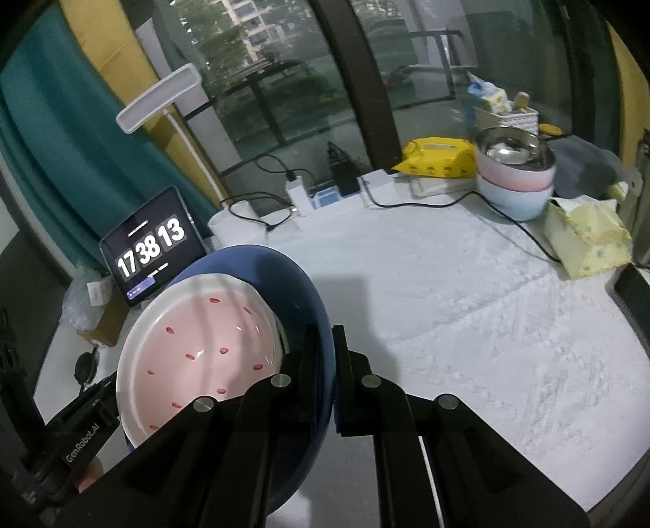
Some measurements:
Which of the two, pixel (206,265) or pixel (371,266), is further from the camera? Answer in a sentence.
Pixel (371,266), it's more distant.
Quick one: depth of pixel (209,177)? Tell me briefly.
About 39.9 cm.
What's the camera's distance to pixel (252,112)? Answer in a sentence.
The camera is 148.7 cm from pixel (252,112).
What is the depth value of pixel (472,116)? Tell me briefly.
About 35.2 cm.
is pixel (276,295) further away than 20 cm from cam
no
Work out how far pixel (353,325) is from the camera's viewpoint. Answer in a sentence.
I'd say 27.0 cm.
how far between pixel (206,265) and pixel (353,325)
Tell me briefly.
Estimated: 17.2 cm.
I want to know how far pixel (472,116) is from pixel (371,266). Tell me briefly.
~36.4 cm
